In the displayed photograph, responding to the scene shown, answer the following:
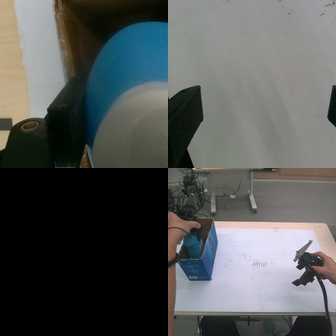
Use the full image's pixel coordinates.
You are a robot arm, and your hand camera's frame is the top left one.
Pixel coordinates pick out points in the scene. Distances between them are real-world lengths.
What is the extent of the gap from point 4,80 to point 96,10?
0.771 ft

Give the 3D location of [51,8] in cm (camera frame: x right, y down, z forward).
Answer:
(-4.6, -10.8, 30.3)

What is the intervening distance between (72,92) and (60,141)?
2.0 centimetres

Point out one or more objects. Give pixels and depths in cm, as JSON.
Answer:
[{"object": "blue bottle", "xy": [153, 69], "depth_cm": 6.8}]

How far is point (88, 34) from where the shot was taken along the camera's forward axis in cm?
18.3

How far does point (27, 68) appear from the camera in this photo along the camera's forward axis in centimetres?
33.8

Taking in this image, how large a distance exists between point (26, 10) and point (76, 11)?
187 millimetres

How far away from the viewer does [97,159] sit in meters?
0.062

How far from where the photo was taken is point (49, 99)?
337mm

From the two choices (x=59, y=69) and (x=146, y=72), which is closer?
(x=146, y=72)

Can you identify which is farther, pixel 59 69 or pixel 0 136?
pixel 0 136

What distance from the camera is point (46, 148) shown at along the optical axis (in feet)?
0.209

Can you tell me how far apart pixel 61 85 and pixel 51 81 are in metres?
0.016

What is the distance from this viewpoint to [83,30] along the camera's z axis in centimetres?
16.7

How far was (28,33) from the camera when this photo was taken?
322mm

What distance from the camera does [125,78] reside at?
0.234ft

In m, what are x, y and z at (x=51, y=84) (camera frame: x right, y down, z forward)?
(-0.048, 0.000, 0.328)
